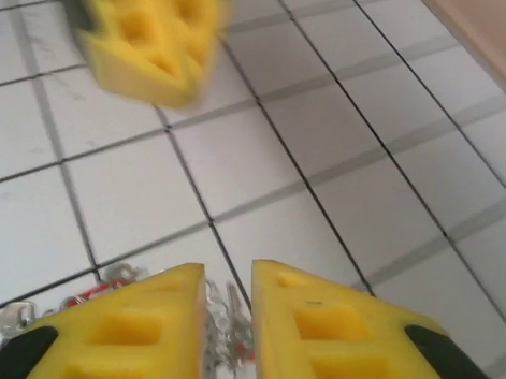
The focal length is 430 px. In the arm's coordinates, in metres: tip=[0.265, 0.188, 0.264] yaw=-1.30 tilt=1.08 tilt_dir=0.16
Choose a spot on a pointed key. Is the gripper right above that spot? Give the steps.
Pointed key: at (16, 317)
Where the gripper would land: (156, 376)
Gap right in the picture ≈ -0.103 m
Gap up in the picture ≈ 0.037 m
Picture right, in the arm's axes = (cos(yaw), sin(yaw)) = (cos(-1.30), sin(-1.30)) = (0.267, -0.964)
Picture up, in the arm's axes = (-sin(yaw), cos(yaw)) = (0.964, 0.267)
Move = gap right * picture right + gap up * picture up = -0.103 * (0.267, -0.964) + 0.037 * (0.964, 0.267) = (0.008, 0.109) m
New position = tip + move = (0.265, 0.188) + (0.008, 0.109) = (0.273, 0.297) m
Length of the move = sqrt(0.008^2 + 0.109^2) = 0.109 m
Lined up (within 0.02 m)? 0.109 >= 0.02, so no
